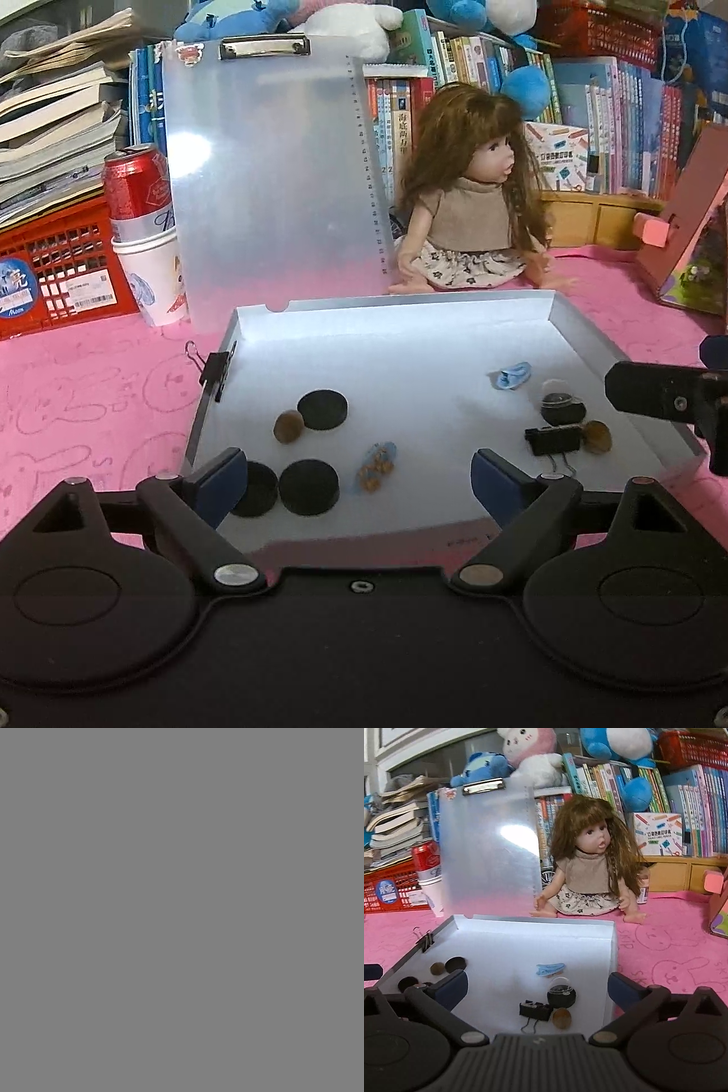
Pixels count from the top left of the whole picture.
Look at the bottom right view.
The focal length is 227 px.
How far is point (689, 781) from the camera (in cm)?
37.4
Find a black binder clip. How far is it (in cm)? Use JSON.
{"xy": [535, 1010], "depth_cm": 22.7}
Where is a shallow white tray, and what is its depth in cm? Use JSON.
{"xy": [536, 923], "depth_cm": 37.3}
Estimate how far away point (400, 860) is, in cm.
48.1
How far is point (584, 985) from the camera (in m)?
0.267
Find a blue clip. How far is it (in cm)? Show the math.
Location: (550, 969)
Edges: (537, 970), (563, 969)
Size in pixels = √((563 − 537)² + (970 − 969)²) = 26 px
True size ≈ 3.5 cm
Distance from the camera = focal length × true size ÷ size in pixels = 227 × 3.5 ÷ 26 = 30.6 cm
